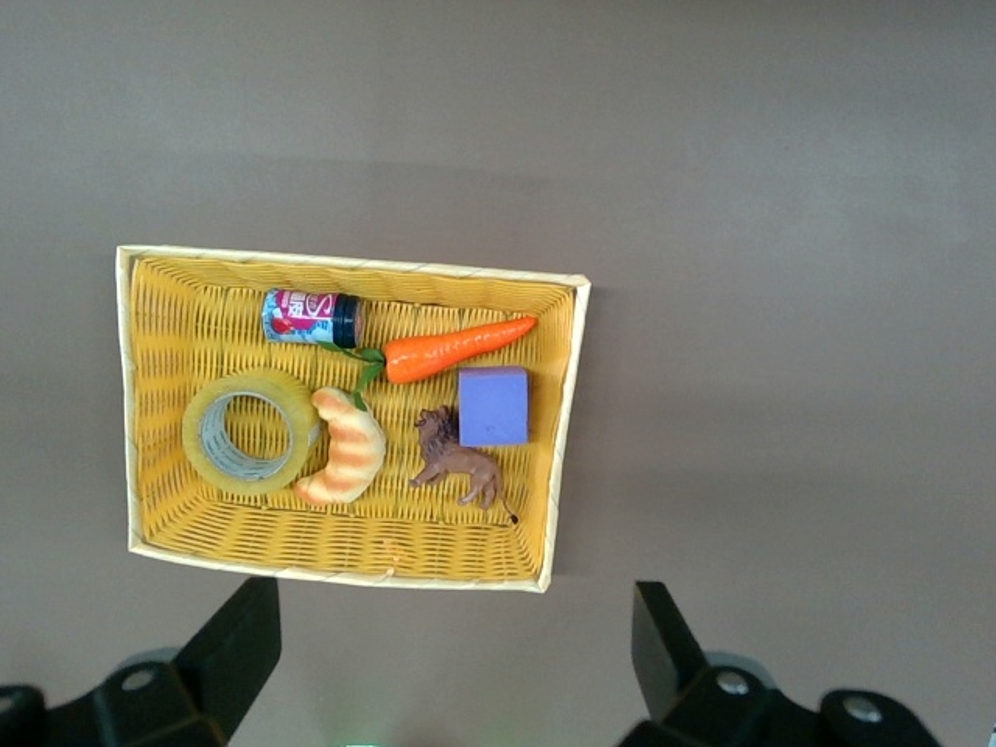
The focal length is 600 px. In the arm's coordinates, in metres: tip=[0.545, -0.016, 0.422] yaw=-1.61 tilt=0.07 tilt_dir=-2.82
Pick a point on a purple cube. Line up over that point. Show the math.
Purple cube: pixel (492, 392)
Where the gripper would land: (474, 359)
Offset right in the picture ≈ 0.016 m
Offset up in the picture ≈ -0.021 m
Picture right, in the arm's axes = (cos(yaw), sin(yaw)) = (cos(-1.61), sin(-1.61)) = (-0.039, -0.999)
Picture up, in the arm's axes = (-sin(yaw), cos(yaw)) = (0.999, -0.039)
Move = offset right * picture right + offset up * picture up = 0.016 * (-0.039, -0.999) + (-0.021) * (0.999, -0.039) = (-0.022, -0.015) m
Target = tip + move = (0.545, -0.016) + (-0.022, -0.015) = (0.523, -0.031) m
Length of the move = sqrt((-0.022)^2 + (-0.015)^2) = 0.027 m
Lined up before the move (within 0.02 m)? 0.027 >= 0.02, so no
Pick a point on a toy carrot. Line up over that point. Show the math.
Toy carrot: pixel (410, 358)
Where the gripper would land: (474, 359)
Offset right in the picture ≈ -0.056 m
Offset up in the picture ≈ 0.006 m
Picture right, in the arm's axes = (cos(yaw), sin(yaw)) = (cos(-1.61), sin(-1.61)) = (-0.039, -0.999)
Picture up, in the arm's axes = (-sin(yaw), cos(yaw)) = (0.999, -0.039)
Move = offset right * picture right + offset up * picture up = -0.056 * (-0.039, -0.999) + 0.006 * (0.999, -0.039) = (0.008, 0.056) m
Target = tip + move = (0.545, -0.016) + (0.008, 0.056) = (0.553, 0.040) m
Length of the move = sqrt(0.008^2 + 0.056^2) = 0.057 m
Lined up before the move (within 0.02 m)? 0.057 >= 0.02, so no
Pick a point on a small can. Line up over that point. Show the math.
Small can: pixel (296, 315)
Where the gripper would land: (474, 359)
Offset right in the picture ≈ -0.151 m
Offset up in the picture ≈ 0.047 m
Picture right, in the arm's axes = (cos(yaw), sin(yaw)) = (cos(-1.61), sin(-1.61)) = (-0.039, -0.999)
Picture up, in the arm's axes = (-sin(yaw), cos(yaw)) = (0.999, -0.039)
Move = offset right * picture right + offset up * picture up = -0.151 * (-0.039, -0.999) + 0.047 * (0.999, -0.039) = (0.053, 0.149) m
Target = tip + move = (0.545, -0.016) + (0.053, 0.149) = (0.598, 0.133) m
Length of the move = sqrt(0.053^2 + 0.149^2) = 0.158 m
Lined up before the move (within 0.02 m)? 0.158 >= 0.02, so no
